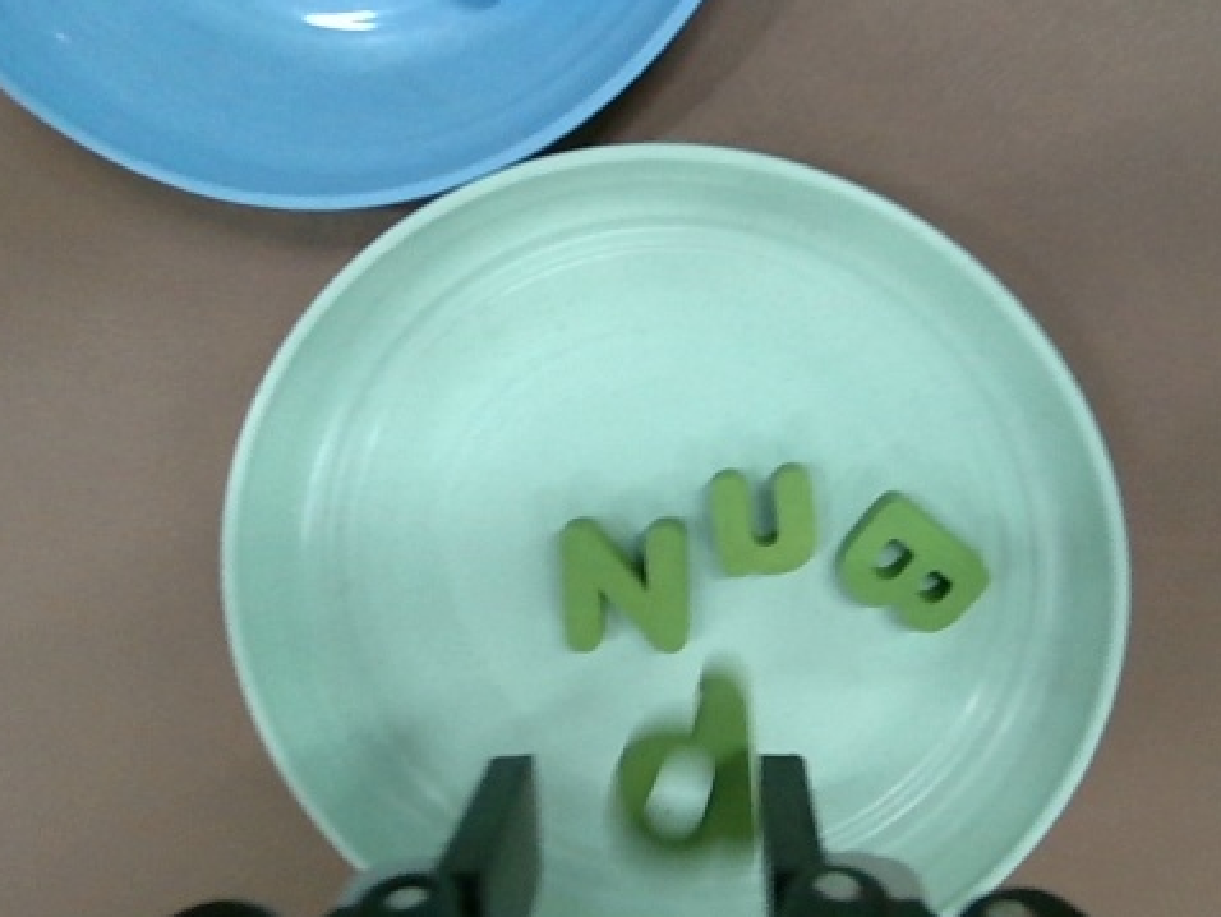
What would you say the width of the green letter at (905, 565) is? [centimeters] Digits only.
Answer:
3.1
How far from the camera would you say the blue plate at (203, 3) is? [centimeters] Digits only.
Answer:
21.5
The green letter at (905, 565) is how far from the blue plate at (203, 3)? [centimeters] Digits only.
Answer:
20.0
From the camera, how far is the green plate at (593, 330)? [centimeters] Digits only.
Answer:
22.5
